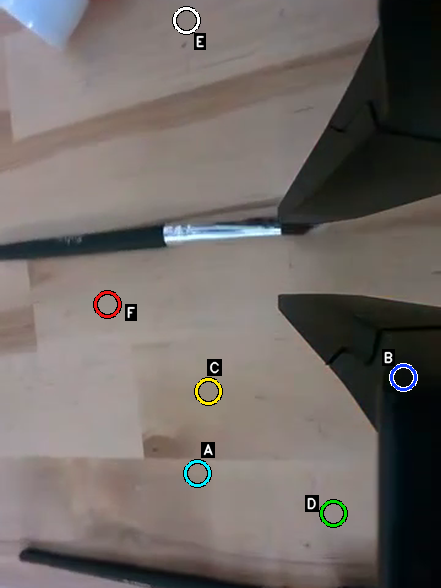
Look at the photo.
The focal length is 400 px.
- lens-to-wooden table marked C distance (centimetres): 14.0
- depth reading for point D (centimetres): 12.8
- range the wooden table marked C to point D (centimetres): 5.7
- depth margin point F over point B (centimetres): 11.6
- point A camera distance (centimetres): 14.2
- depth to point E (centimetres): 13.8
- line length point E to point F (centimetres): 10.6
